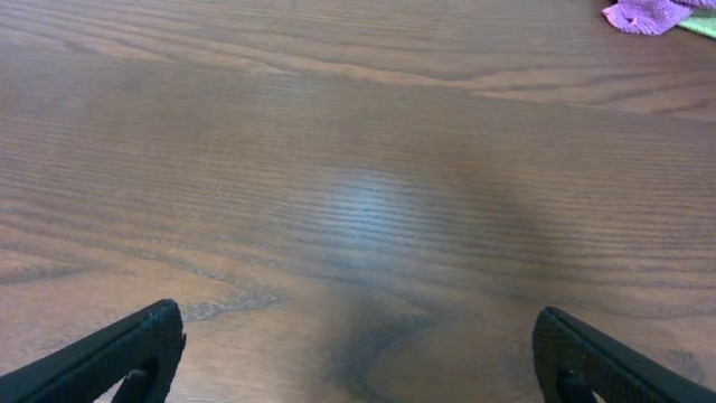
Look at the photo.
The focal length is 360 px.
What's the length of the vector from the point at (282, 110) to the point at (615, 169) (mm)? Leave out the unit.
237
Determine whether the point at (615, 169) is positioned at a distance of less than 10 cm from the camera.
no
